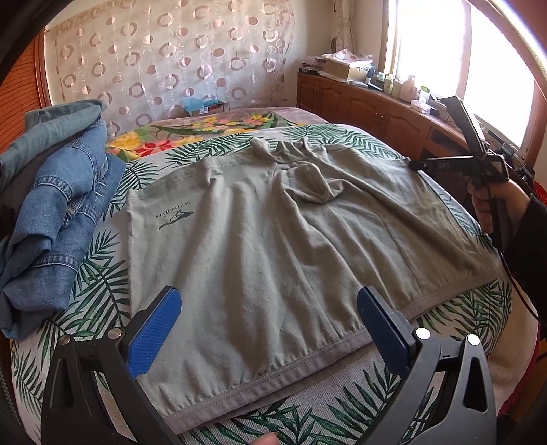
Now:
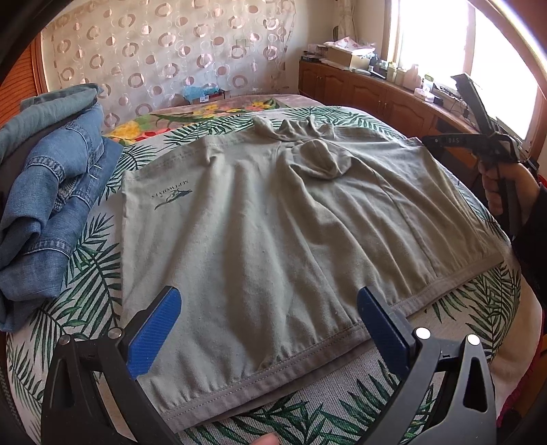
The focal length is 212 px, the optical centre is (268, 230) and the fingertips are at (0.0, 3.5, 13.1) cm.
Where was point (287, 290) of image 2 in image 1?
[281, 306]
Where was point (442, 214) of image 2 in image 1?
[431, 235]
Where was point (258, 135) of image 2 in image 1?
[255, 156]
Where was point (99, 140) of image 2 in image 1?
[104, 158]
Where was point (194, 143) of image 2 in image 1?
[194, 165]
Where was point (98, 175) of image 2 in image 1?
[103, 192]
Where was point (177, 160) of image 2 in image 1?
[179, 181]
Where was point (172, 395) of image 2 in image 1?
[179, 400]
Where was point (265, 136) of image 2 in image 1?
[262, 157]
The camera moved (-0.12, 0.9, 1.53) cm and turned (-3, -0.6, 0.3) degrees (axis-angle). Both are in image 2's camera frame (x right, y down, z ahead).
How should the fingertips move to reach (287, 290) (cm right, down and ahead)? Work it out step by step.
In image 1: (281, 306)
Lens distortion: small
Corrected for the turn = (281, 306) rotated by (3, 0.6, -0.3) degrees = (283, 294)
Disparity in x = 283 − 287 = -4 px, too small to triangulate
Estimated depth ≈ 12.6 cm
Right of the camera = (x − centre x) × depth ÷ focal length = (287 − 268) × 12.6 ÷ 212 = 1.1 cm
Down from the camera = (y − centre y) × depth ÷ focal length = (290 − 230) × 12.6 ÷ 212 = 3.6 cm
Offset = (right, down, depth) − fingertips = (1.1, 3.6, 12.6) − (0.0, 3.5, 13.1) = (1.1, 0.1, -0.5) cm
Between the fingers? yes
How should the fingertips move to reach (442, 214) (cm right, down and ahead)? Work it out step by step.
In image 1: (431, 235)
Lens distortion: too large to triangulate
Estimated depth ≈ 16.5 cm
Right of the camera ≈ 18.2 cm
Down from the camera ≈ -1.7 cm
Offset = (right, down, depth) − fingertips = (18.2, -1.7, 16.5) − (0.0, 3.5, 13.1) = (18.2, -5.2, 3.4) cm
Between the fingers? no
